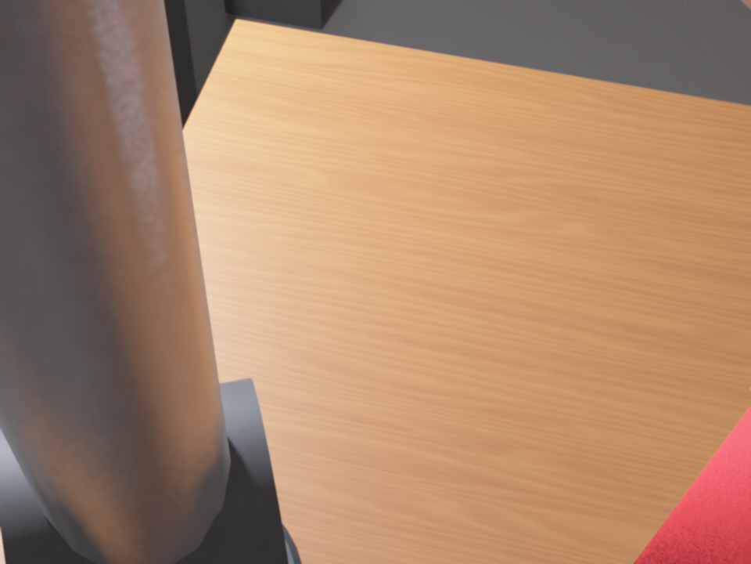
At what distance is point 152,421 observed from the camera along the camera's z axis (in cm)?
38.6

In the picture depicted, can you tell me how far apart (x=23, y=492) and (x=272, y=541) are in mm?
99

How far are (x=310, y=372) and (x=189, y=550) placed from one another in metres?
0.238

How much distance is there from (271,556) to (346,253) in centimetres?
30.5

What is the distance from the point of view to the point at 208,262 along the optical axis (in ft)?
2.521

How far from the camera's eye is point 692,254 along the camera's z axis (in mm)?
777

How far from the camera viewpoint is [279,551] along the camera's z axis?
49.8 centimetres

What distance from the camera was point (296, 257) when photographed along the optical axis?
2.532 ft

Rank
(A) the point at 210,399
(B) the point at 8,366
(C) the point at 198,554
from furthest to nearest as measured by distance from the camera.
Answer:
(C) the point at 198,554 > (A) the point at 210,399 > (B) the point at 8,366

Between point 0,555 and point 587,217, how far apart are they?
40.5 centimetres

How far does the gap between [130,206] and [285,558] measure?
0.241 metres

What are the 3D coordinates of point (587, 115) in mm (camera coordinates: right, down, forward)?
(145, -114, 853)

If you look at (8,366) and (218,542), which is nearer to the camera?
(8,366)

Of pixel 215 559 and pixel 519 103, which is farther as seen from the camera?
pixel 519 103

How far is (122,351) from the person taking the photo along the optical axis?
13.54 inches

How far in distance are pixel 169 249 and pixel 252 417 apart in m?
0.191

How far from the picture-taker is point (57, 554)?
48.1 cm

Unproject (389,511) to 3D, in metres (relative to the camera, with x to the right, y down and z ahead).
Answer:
(0.008, 0.122, 0.663)

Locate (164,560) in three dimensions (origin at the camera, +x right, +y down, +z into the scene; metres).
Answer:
(-0.082, 0.108, 0.483)

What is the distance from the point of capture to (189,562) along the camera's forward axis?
19.36 inches

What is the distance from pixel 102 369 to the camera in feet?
1.135

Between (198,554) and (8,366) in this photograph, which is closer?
(8,366)

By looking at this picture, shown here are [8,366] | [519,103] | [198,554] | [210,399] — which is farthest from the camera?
[519,103]
